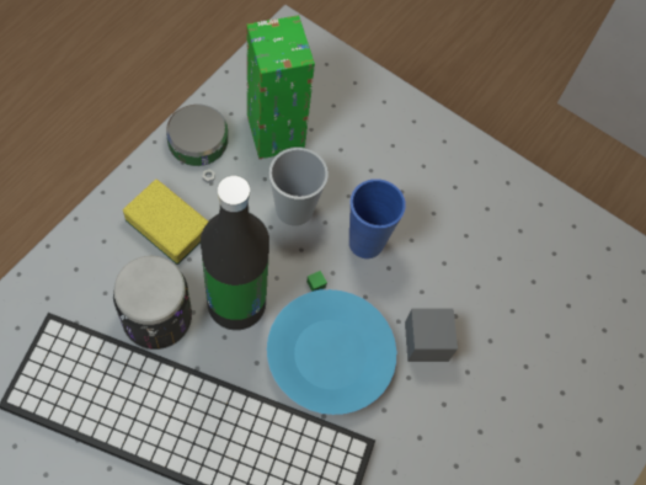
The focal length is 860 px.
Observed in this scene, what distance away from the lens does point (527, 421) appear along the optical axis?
1070 millimetres

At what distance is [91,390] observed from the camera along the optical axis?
102.2 cm

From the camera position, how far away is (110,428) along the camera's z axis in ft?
3.30

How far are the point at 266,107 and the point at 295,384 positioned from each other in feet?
1.14

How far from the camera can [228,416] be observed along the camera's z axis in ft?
3.36

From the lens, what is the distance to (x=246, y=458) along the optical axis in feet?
3.30

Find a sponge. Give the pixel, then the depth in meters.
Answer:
(165, 220), 1.109 meters

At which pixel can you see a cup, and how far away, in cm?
[375, 211], 112.2 cm

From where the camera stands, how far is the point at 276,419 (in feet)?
3.37

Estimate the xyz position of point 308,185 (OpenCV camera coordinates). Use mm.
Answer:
(-20, -76, 1150)

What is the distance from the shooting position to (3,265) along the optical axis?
197.7 cm

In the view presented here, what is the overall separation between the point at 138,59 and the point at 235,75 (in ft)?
3.58

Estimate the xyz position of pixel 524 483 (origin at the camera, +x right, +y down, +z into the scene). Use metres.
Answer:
(0.235, 0.282, 1.038)

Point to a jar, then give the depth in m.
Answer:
[153, 302], 0.987 m

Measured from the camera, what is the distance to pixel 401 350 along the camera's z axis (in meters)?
1.09

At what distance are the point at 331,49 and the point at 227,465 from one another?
629 mm

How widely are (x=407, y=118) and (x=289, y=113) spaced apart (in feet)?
0.69

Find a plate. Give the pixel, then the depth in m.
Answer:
(331,351), 1.082 m
